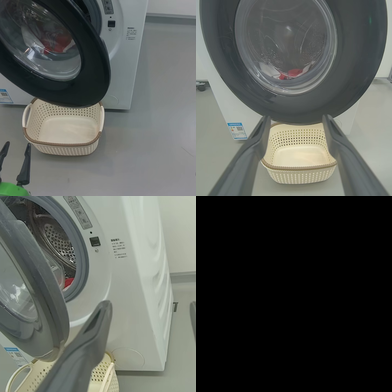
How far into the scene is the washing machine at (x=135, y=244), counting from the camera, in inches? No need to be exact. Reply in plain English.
Looks like 17 inches.

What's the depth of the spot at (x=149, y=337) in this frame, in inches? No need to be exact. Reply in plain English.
About 22 inches from the camera.

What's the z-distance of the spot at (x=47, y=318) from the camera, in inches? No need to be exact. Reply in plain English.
Close to 14 inches.

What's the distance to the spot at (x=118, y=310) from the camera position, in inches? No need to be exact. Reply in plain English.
Roughly 21 inches.

